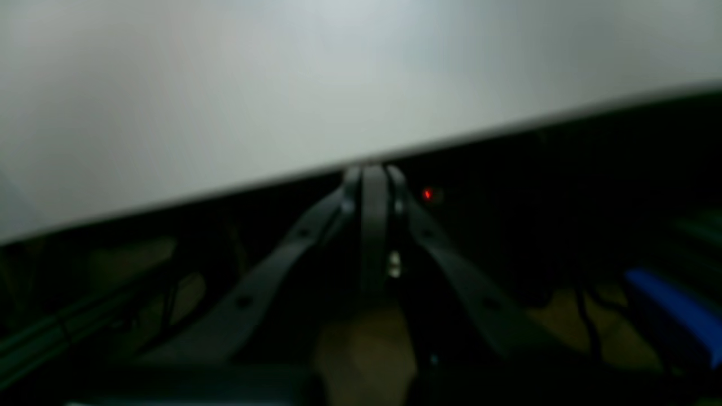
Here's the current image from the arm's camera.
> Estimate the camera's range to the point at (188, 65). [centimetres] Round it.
15 centimetres.
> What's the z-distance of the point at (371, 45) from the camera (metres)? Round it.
The point at (371, 45) sits about 0.13 metres away.
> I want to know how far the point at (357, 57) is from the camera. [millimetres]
Around 132 millimetres.
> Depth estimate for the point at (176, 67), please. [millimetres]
Approximately 152 millimetres.
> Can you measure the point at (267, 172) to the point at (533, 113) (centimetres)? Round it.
Approximately 12 centimetres.
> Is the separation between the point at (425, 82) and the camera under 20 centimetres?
Yes
